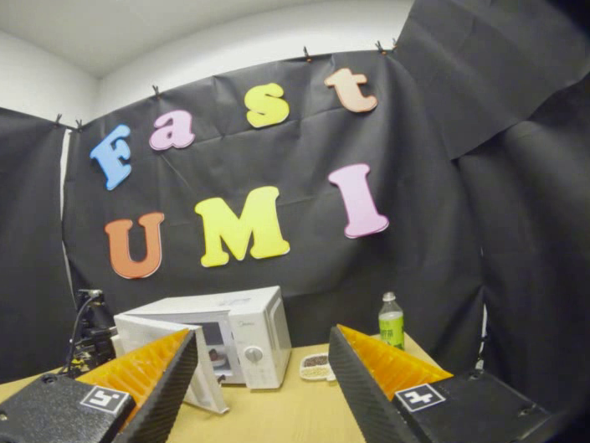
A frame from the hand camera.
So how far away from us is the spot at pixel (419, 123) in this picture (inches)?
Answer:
38.9 in
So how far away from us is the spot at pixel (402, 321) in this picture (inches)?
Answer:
22.3 in
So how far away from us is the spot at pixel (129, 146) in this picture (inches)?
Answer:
42.0 in
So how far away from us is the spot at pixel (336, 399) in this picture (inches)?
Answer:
17.5 in
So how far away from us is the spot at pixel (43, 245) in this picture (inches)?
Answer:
32.1 in
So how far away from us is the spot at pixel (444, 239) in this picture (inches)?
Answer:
35.8 in
